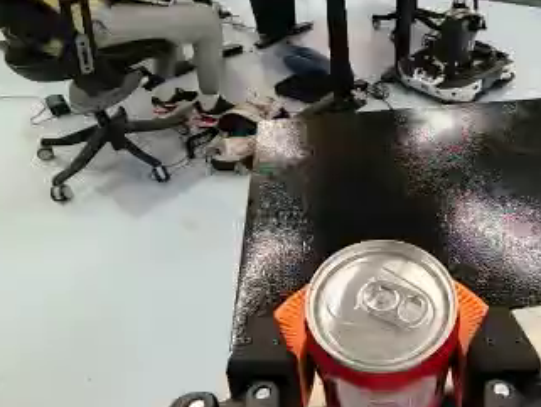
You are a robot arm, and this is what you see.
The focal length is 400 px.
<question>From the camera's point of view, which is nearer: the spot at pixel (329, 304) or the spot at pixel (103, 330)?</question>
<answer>Closer: the spot at pixel (329, 304)</answer>
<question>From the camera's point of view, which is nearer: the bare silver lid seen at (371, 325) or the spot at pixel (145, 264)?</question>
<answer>Closer: the bare silver lid seen at (371, 325)</answer>
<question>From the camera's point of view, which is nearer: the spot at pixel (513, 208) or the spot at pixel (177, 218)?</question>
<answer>Closer: the spot at pixel (513, 208)</answer>
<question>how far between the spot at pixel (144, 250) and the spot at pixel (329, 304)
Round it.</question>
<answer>~1.6 meters</answer>
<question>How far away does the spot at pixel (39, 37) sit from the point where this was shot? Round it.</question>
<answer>The depth is 1.6 meters.</answer>
